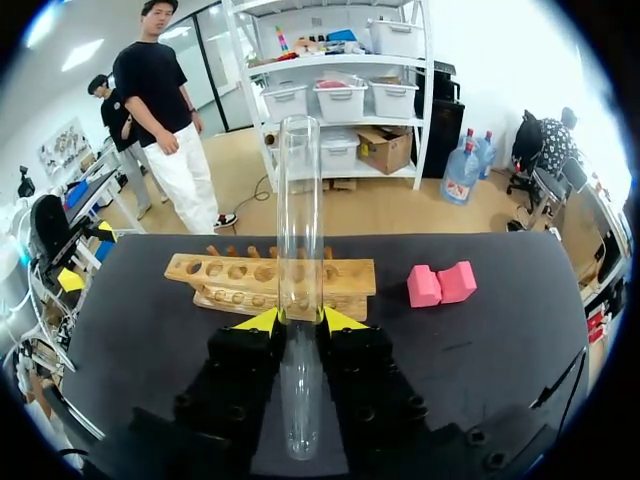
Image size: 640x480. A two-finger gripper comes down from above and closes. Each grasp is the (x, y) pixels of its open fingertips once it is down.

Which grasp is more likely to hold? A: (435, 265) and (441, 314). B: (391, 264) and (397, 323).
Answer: A

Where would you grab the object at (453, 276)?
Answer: [[434, 268], [442, 310]]

